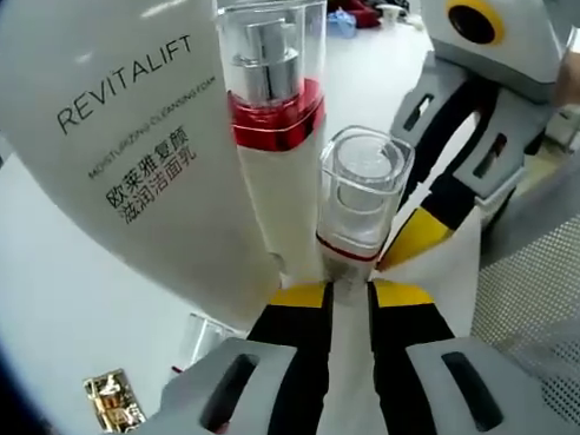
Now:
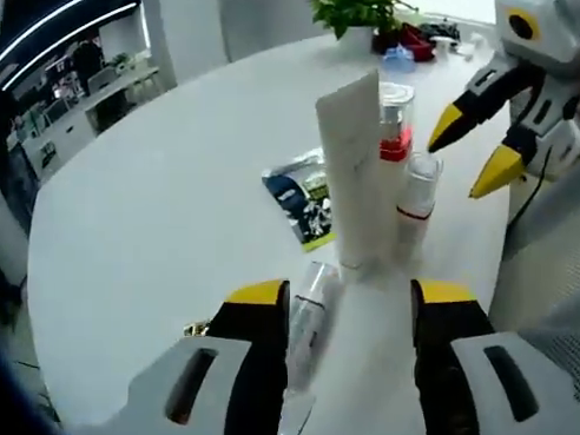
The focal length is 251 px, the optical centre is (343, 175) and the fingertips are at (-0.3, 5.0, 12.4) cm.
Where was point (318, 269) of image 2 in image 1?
[201, 327]
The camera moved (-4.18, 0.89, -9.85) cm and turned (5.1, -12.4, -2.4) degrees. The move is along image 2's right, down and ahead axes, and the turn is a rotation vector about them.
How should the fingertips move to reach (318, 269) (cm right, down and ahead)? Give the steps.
Match in image 1: (201, 327)
Lens distortion: too large to triangulate
Estimated depth ≈ 21.8 cm
Right of the camera ≈ -2.3 cm
Down from the camera ≈ 8.6 cm
Offset = (right, down, depth) - fingertips = (-2.3, 8.6, 21.8) - (-0.3, 5.0, 12.4) = (-2.0, 3.6, 9.4) cm
Would closing now pinch that exact spot? no
